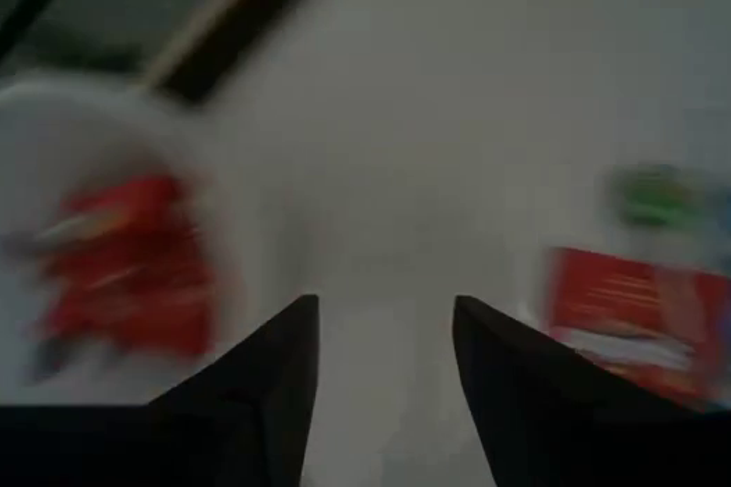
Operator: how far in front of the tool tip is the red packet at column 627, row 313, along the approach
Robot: About 4.4 inches along the axis.
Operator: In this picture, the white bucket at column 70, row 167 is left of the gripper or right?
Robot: From what I can see, left.
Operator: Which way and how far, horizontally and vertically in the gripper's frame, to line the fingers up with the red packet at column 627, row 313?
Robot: Move 5.3 inches right and 2.4 inches down.
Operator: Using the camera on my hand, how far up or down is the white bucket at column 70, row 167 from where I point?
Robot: I'd say 0.7 inches up.
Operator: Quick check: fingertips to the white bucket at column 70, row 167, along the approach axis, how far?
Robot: Looks like 4.2 inches.
